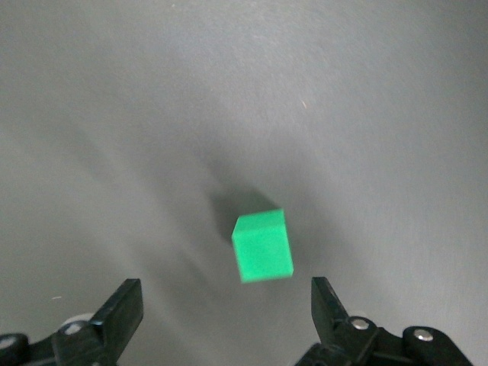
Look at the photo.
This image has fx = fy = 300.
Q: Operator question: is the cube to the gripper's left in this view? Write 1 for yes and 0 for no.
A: 0
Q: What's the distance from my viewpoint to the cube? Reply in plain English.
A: Somewhere near 18.9 cm.
